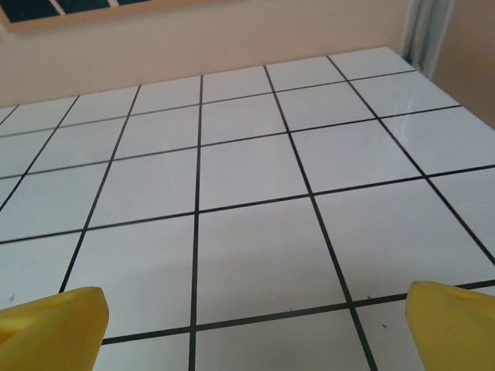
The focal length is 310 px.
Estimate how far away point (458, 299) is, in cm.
7.5
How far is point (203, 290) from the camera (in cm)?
21.0
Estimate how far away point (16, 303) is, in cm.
21.9
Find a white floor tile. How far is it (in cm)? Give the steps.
Location: (351, 154)
Edge pixels: (303, 163), (398, 147)
Size in the image = √((398 - 303)² + (163 - 147)²) = 96 px
Real size ≈ 9.4 cm
Distance = focal length · real size / size in the image = 310 · 9.4 / 96 = 30.4 cm
